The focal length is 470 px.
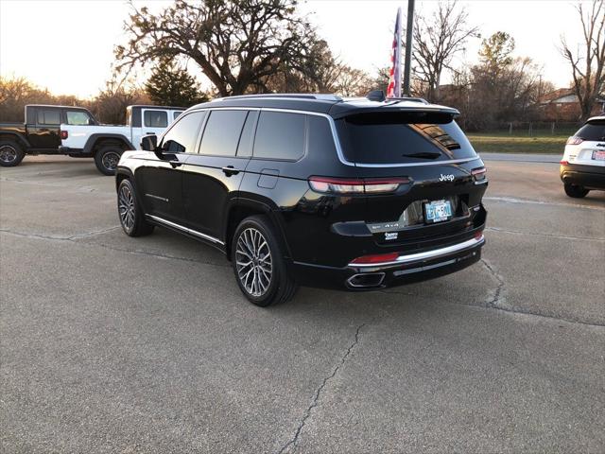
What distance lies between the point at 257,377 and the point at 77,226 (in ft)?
17.0

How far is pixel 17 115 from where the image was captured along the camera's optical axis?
3272cm

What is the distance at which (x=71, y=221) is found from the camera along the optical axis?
7340 mm

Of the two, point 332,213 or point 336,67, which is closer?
point 332,213

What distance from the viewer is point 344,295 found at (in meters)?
4.41

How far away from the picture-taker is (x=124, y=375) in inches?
118

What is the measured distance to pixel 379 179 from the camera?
326 cm

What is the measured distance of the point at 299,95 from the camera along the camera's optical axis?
407 centimetres

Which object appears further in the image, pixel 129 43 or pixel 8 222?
pixel 129 43

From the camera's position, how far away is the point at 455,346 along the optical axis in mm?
3416

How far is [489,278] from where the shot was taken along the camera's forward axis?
16.0 feet

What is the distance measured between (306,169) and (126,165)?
12.0 ft

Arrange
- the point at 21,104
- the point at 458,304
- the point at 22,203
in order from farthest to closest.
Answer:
the point at 21,104 > the point at 22,203 > the point at 458,304

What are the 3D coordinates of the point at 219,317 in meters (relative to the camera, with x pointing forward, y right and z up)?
(3.89, -0.69, -0.76)

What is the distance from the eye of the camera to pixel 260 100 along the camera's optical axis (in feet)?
13.8

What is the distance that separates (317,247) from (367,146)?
32.6 inches

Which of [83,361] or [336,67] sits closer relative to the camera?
[83,361]

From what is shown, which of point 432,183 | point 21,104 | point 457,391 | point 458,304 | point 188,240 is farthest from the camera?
point 21,104

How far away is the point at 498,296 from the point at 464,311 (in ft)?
1.83

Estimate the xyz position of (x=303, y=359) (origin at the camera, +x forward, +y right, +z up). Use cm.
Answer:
(324, 1, -92)

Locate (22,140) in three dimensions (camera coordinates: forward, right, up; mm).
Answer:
(15422, -9292, 2868)

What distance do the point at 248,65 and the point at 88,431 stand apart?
3055 cm

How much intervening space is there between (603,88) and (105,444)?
5107 centimetres
